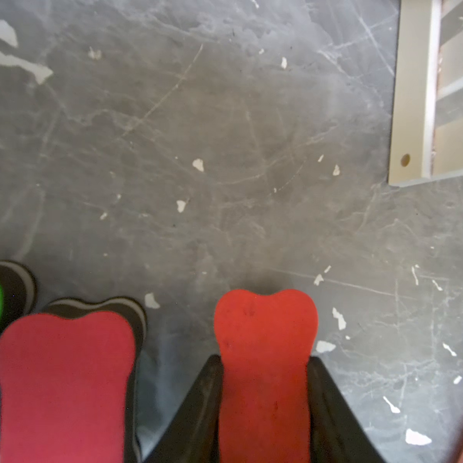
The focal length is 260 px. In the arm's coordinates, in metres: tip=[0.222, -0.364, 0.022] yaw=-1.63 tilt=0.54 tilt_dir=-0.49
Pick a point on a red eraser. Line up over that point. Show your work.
Red eraser: at (264, 333)
Going straight down, the gripper lands at: (259, 370)
Error right in the image ≈ 0.001 m
Error up in the image ≈ 0.014 m
Image right, in the arm's axes = (cos(yaw), sin(yaw)) = (cos(-1.63), sin(-1.63)) = (-0.059, -0.998)
Image up, in the arm's axes = (-sin(yaw), cos(yaw)) = (0.998, -0.059)
Move = error right × image right + error up × image up = 0.001 × (-0.059, -0.998) + 0.014 × (0.998, -0.059) = (0.014, -0.002) m
New position = tip + move = (0.222, -0.364) + (0.014, -0.002) = (0.236, -0.366) m
Length of the move = √(0.014² + (-0.002)²) = 0.014 m
Lined up already (within 0.02 m)? 0.014 < 0.02, so yes
